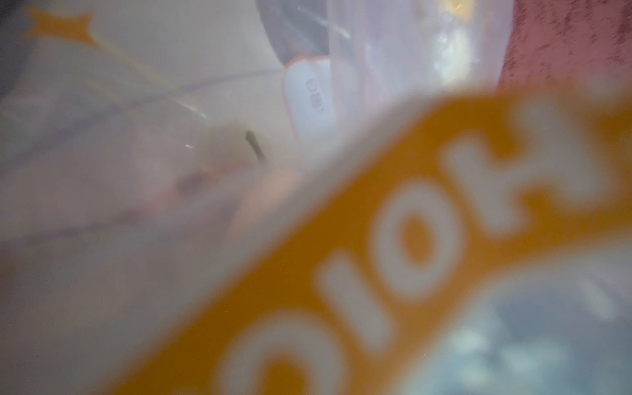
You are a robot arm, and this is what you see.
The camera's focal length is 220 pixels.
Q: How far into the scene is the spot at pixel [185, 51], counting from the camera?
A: 9.3cm.
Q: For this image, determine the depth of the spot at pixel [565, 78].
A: 34.0cm.
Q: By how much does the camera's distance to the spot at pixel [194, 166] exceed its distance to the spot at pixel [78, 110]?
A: 2.7cm.
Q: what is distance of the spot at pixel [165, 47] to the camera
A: 8.7cm.
